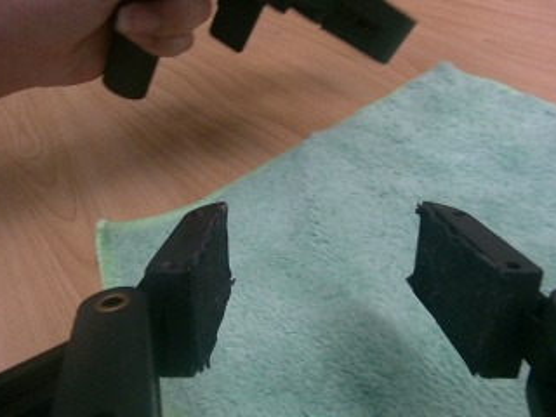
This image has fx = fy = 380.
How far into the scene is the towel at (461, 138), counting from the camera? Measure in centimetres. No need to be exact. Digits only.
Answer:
20
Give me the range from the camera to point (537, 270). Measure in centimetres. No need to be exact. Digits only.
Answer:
7
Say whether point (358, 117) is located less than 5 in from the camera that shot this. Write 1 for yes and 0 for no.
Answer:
0
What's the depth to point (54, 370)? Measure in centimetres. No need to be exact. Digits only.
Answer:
6
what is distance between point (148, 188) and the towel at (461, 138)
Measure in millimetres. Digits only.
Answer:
176
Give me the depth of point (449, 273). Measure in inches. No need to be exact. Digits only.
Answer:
3
